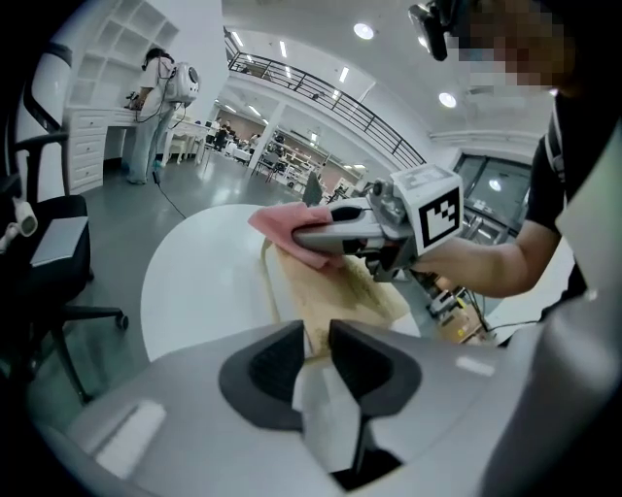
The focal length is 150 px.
Question: Which is nearer to the camera, would you say: the point at (237, 279) or the point at (328, 127)?
Answer: The point at (237, 279)

Question: Roughly how far is the point at (328, 127) from the cloth seen at (277, 226) in the actual scene?
Answer: 5.59 m

Question: Work out whether the cloth seen at (277, 226) or the point at (260, 200) is the more distant one.
Answer: The point at (260, 200)

